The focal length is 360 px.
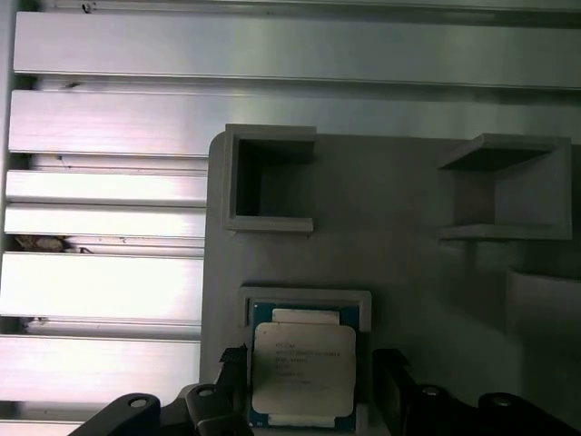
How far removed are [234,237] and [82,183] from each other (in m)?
0.081

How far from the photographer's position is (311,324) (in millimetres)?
151

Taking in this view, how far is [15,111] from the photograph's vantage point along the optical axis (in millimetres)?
176

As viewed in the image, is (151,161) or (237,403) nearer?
(237,403)

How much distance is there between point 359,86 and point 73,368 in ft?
0.642

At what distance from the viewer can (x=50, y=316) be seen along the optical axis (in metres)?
0.173

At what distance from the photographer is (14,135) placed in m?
0.175

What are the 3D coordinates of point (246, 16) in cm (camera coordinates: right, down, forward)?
(-2.2, -10.3, 17.8)

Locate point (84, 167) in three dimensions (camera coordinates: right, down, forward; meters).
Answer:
(-0.102, -0.027, 0.177)

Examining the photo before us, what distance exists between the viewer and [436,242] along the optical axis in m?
0.167

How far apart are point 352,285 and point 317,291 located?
0.020m

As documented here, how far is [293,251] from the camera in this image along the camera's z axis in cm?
16.7

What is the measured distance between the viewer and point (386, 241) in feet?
0.547

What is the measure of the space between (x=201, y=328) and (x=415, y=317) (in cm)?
10.1

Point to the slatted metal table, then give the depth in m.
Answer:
(110, 119), 0.176 m

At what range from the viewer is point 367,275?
16.6 cm

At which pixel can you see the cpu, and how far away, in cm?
(301,374), 15.0 cm

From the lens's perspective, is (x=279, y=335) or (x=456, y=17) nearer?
(x=279, y=335)
